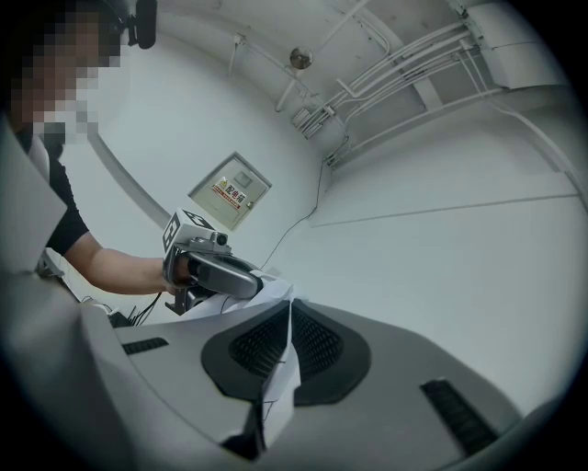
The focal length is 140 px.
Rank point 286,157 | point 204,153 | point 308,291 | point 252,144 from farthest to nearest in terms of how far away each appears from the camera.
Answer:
point 286,157 → point 252,144 → point 204,153 → point 308,291

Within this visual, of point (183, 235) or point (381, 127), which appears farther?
point (381, 127)

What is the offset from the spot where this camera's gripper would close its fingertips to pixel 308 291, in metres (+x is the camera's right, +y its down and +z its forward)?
(0.086, 0.271, 0.646)

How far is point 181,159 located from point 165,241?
3.821 ft

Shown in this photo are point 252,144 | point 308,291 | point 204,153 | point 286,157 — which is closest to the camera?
point 308,291

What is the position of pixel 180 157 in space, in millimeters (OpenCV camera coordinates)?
(-924, -619, 856)

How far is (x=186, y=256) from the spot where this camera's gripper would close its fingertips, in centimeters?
13.9

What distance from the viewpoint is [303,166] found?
4.650 ft

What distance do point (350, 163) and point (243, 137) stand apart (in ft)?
3.759

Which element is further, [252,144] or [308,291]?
[252,144]

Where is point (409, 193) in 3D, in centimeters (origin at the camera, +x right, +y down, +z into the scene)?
(63.4, -22.3, 62.2)

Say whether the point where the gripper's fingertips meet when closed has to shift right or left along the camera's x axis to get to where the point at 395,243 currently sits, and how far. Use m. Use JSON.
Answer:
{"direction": "right", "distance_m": 0.455}

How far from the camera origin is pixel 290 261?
110.9cm

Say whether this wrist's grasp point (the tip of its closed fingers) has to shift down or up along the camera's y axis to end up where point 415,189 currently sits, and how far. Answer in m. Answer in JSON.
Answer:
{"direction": "up", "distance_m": 0.300}

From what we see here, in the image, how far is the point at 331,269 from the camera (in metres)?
0.735

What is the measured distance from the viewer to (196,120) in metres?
0.891

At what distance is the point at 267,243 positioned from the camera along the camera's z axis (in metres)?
1.194

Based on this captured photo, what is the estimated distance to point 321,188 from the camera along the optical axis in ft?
4.961

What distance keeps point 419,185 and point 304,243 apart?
35.07 inches

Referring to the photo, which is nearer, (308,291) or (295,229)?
(308,291)

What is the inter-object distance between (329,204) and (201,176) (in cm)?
112.9

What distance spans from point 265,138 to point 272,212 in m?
0.776

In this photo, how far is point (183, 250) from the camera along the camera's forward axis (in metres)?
0.151

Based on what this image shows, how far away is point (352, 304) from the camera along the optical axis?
51.4 centimetres

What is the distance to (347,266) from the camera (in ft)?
2.186

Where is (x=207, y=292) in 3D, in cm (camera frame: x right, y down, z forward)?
(-11.7, 7.9, 16.0)

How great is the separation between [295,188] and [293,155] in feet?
1.257
